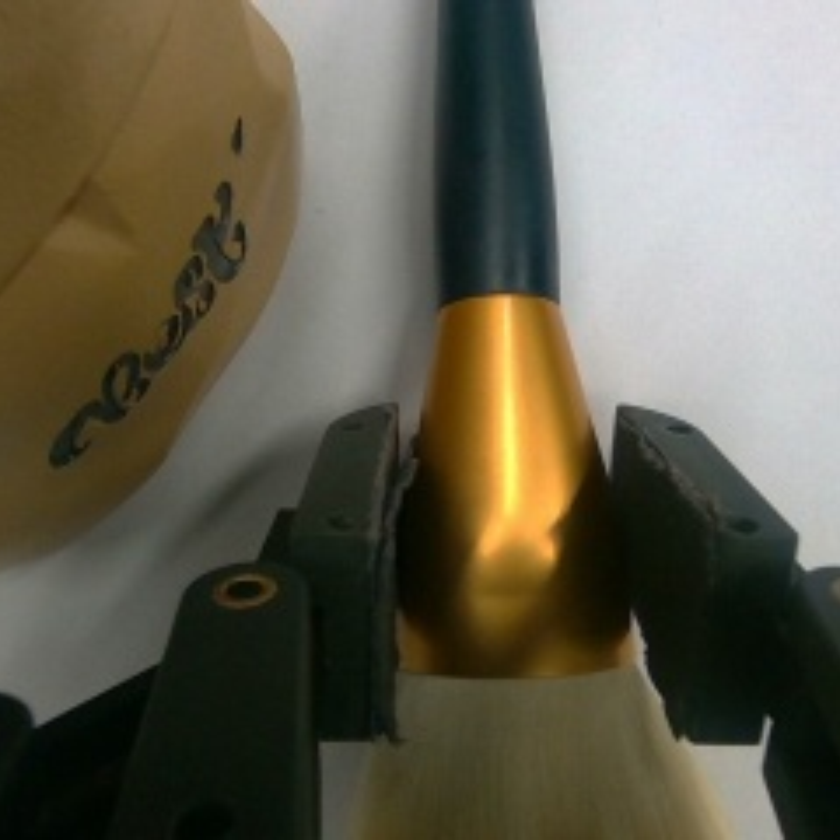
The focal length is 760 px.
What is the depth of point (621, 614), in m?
0.085
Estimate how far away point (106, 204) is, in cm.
6.1
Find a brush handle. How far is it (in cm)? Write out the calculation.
Position in the image: (495, 180)
Edge pixels: (436, 153), (548, 148)
Size in the image = sqrt((548 - 436)**2 + (153 - 148)**2) = 112 px
Real size ~ 1.4 cm
Depth = focal length * real size / size in the image = 760 * 1.4 / 112 = 9.5 cm
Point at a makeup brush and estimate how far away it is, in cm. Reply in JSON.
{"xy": [537, 754], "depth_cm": 7.4}
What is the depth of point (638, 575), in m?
0.085
